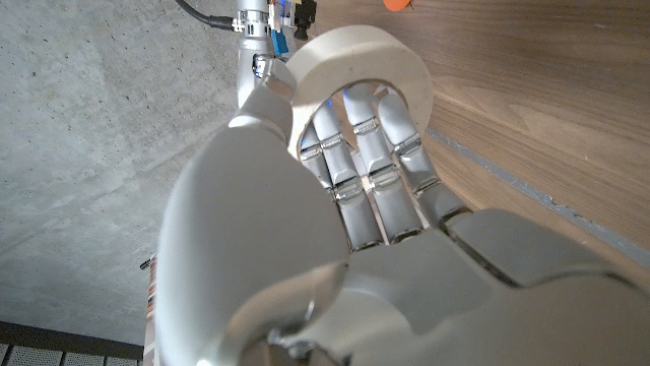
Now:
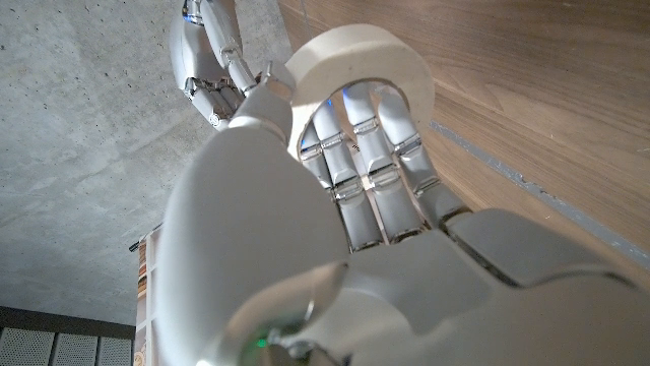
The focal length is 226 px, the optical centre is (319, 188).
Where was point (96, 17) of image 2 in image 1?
[121, 45]
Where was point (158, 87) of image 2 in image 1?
[175, 109]
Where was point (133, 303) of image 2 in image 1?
[141, 322]
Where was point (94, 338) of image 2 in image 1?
[101, 357]
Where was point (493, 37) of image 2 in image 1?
[517, 58]
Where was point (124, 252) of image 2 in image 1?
[135, 270]
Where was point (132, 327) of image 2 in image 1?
[140, 347]
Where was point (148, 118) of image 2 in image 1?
[164, 138]
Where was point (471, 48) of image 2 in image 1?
[493, 69]
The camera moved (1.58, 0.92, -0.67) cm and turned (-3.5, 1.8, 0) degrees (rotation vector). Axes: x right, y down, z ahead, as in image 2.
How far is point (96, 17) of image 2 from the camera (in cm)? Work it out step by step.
Match in image 1: (121, 45)
Lens distortion: small, but non-square pixels can throw off triangulation
Depth ≈ 61.7 cm
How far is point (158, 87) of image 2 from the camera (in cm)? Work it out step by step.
Match in image 1: (175, 109)
Lens distortion: small, but non-square pixels can throw off triangulation
Depth ≈ 77.7 cm
